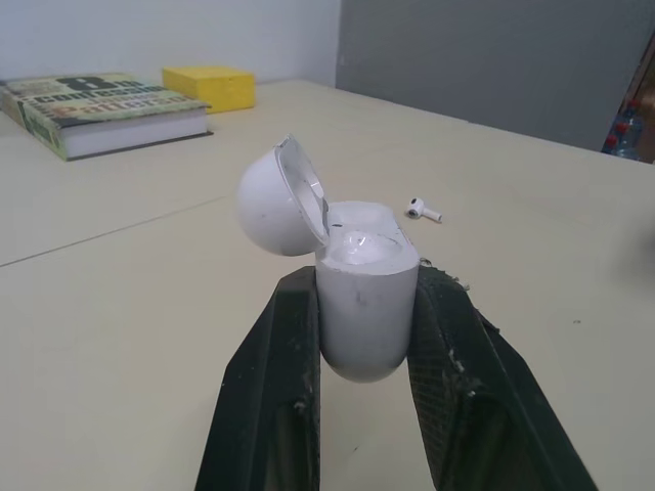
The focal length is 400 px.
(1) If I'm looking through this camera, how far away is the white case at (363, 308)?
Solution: 3 inches
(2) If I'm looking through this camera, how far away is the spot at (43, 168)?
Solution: 14 inches
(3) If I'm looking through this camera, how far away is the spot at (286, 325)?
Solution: 3 inches
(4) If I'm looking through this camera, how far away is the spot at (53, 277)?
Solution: 9 inches
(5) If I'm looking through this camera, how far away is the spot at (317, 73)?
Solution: 34 inches
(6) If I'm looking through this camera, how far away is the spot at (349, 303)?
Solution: 3 inches
